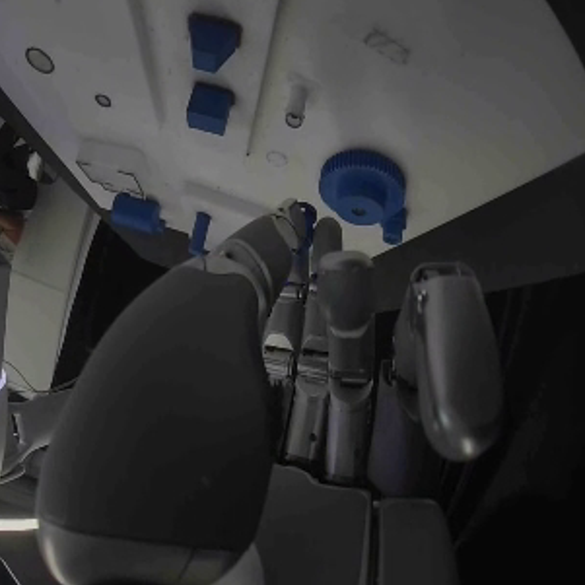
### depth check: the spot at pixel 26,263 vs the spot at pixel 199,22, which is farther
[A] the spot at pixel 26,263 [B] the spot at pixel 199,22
A

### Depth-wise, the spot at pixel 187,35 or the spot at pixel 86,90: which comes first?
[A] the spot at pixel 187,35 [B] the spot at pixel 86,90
A

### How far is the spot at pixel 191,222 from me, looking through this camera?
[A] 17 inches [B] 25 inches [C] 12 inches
C

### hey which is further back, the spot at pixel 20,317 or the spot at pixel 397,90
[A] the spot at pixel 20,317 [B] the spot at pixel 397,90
A

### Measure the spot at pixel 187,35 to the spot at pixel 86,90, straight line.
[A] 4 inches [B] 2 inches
A

